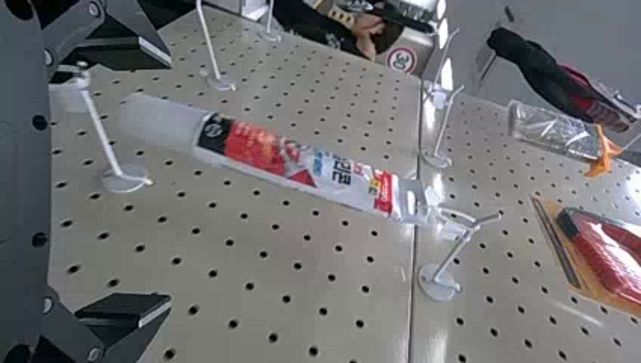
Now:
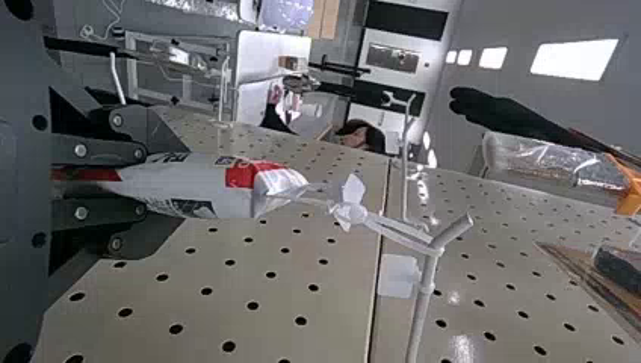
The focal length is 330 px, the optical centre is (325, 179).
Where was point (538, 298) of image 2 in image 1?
[522, 240]
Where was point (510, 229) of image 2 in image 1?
[514, 176]
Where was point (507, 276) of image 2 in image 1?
[504, 222]
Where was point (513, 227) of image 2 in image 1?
[517, 175]
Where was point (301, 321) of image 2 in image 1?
[369, 259]
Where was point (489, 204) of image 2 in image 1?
[502, 147]
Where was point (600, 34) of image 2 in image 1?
out of view
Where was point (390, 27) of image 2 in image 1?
out of view
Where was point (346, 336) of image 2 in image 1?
[400, 267]
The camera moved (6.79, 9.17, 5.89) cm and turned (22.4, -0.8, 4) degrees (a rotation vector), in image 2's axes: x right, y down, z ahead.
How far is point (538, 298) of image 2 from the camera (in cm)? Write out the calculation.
Match in image 1: (522, 240)
Lens distortion: small
Corrected for the turn = (522, 240) rotated by (-22.4, 0.8, -4) degrees = (570, 376)
Shift in y = 376 - 298 = 78 px
Pixels from centre = 376 - 179 = 197 px
Depth = (focal length * move down - pixels from centre * move ahead) / shift = (330 * 9.17 - 197 * 5.89) / 78 = (3026.1 - 1160.33) / 78 = 1865.77 / 78 = 23.9 cm
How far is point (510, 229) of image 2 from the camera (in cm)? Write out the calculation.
Match in image 1: (514, 176)
Lens distortion: small
Corrected for the turn = (514, 176) rotated by (-22.4, 0.8, -4) degrees = (538, 297)
Shift in y = 297 - 229 = 68 px
Pixels from centre = 297 - 179 = 118 px
Depth = (focal length * move down - pixels from centre * move ahead) / shift = (330 * 9.17 - 118 * 5.89) / 68 = (3026.1 - 695.02) / 68 = 2331.08 / 68 = 34.3 cm
